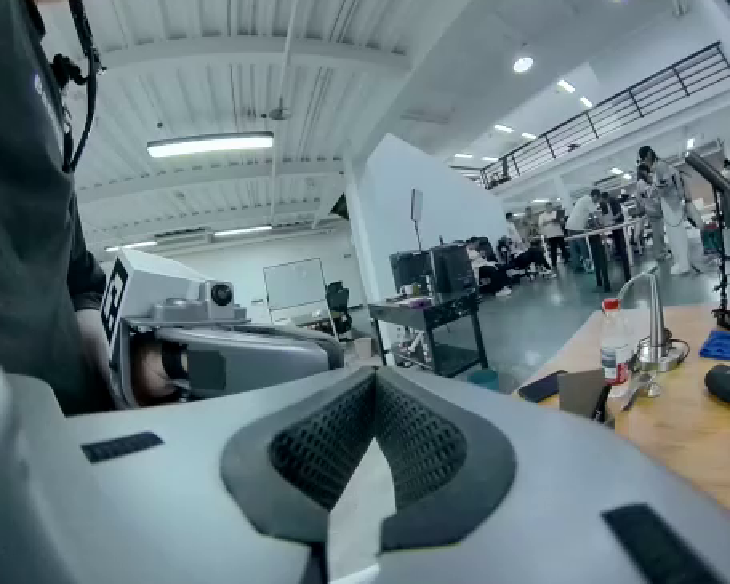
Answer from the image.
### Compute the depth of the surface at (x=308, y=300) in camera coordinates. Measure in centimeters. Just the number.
511.7

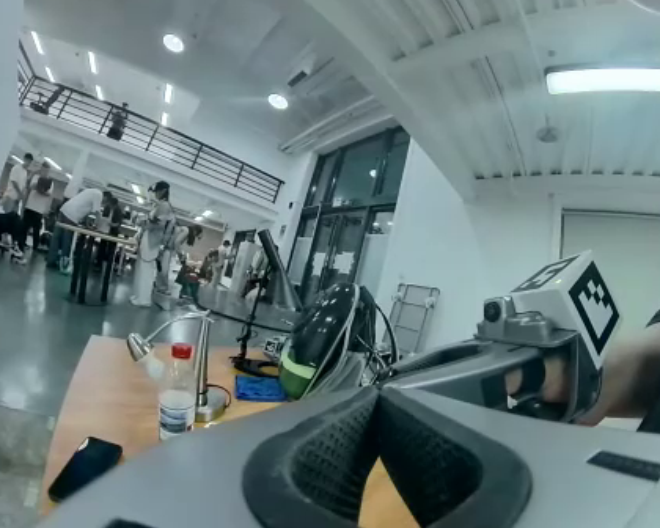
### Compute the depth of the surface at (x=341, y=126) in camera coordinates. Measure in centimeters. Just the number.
475.0

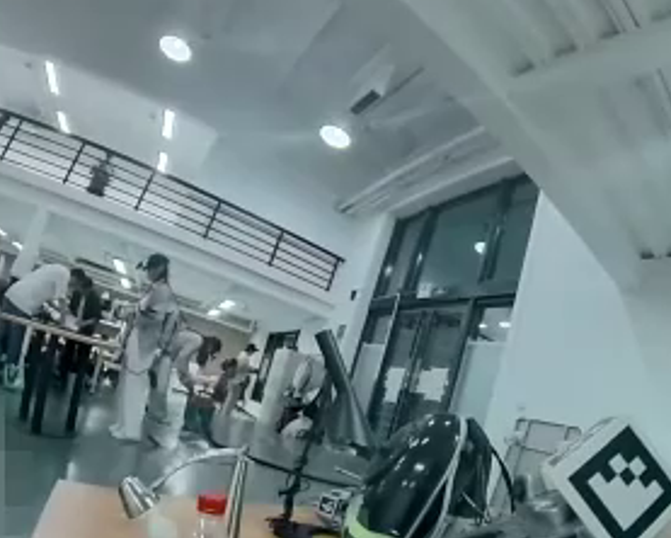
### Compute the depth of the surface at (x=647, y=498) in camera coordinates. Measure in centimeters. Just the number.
11.5

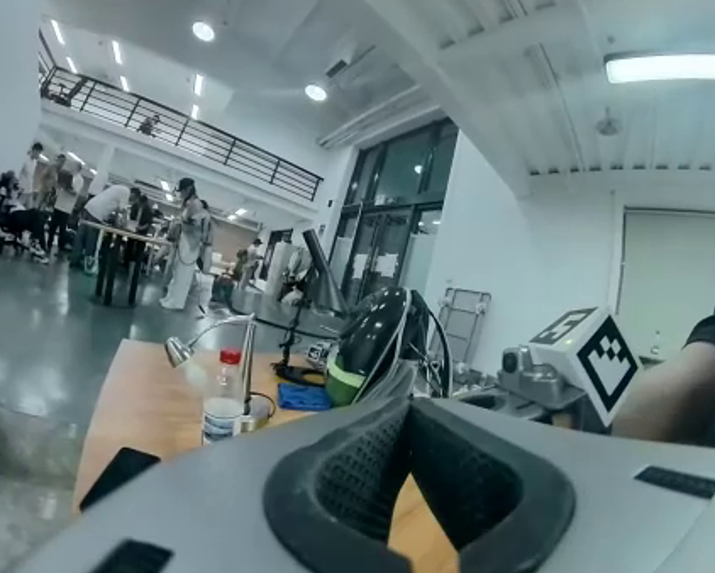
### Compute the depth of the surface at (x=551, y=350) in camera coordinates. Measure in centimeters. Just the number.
14.7

